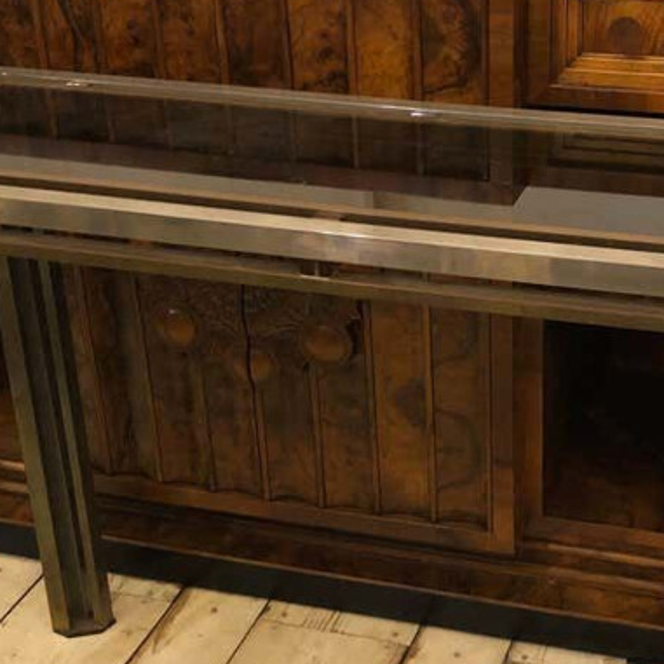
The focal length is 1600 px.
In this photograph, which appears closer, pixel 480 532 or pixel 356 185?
pixel 356 185

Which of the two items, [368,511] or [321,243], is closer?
[321,243]

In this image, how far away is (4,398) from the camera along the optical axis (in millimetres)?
2849

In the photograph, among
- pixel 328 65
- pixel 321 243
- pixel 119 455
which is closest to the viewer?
pixel 321 243

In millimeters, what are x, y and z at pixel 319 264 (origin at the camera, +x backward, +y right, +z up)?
(-1834, -13, 77)

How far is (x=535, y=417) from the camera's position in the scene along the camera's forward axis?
2.36 meters

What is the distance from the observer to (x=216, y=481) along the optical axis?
262 cm

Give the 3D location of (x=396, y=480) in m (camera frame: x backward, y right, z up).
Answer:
(-2.48, 0.10, -0.23)

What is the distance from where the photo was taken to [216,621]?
2647 mm

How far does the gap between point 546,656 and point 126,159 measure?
1068 mm

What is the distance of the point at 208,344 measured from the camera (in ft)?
8.15

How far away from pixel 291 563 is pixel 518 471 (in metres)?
0.44

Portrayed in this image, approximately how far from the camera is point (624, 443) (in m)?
2.61

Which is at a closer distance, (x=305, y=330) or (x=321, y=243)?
(x=321, y=243)

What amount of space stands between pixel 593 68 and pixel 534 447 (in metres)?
0.59

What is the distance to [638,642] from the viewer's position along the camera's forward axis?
2461mm

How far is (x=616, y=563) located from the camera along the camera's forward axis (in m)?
2.46

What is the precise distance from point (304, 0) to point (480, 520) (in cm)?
84

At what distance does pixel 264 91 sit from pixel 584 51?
0.43 metres

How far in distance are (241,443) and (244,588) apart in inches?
11.8

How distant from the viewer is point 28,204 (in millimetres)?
1860

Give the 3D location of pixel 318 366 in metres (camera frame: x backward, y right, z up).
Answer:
(-2.43, -0.02, -0.05)

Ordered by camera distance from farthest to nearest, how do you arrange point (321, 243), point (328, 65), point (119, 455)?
point (119, 455) > point (328, 65) > point (321, 243)
